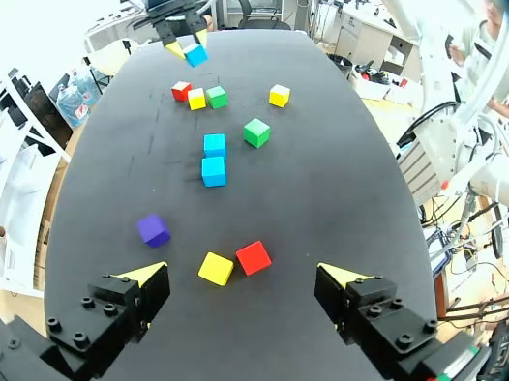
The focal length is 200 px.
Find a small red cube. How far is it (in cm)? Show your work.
Position in the image: (254, 259)
Edges: (240, 264), (266, 251)
Size in pixels = √((266 - 240)² + (264 - 251)²) = 29 px
Actual size ≈ 3.2 cm
Distance = focal length × actual size / size in pixels = 200 × 3.2 / 29 = 22.1 cm
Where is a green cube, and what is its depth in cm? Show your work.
Position in the image: (256, 131)
Edges: (247, 142), (265, 124)
Size in pixels = √((265 - 247)² + (142 - 124)²) = 25 px
Actual size ≈ 4.0 cm
Distance = focal length × actual size / size in pixels = 200 × 4.0 / 25 = 32.0 cm
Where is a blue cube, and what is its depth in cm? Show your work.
Position in the image: (214, 165)
Edges: (212, 157), (214, 186)
Size in pixels = √((214 - 212)² + (186 - 157)²) = 29 px
Actual size ≈ 4.1 cm
Distance = focal length × actual size / size in pixels = 200 × 4.1 / 29 = 28.3 cm
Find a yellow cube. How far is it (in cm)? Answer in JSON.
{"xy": [216, 269], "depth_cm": 21.2}
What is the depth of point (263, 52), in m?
0.49
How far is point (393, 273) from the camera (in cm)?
22.0
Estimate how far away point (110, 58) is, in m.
1.10
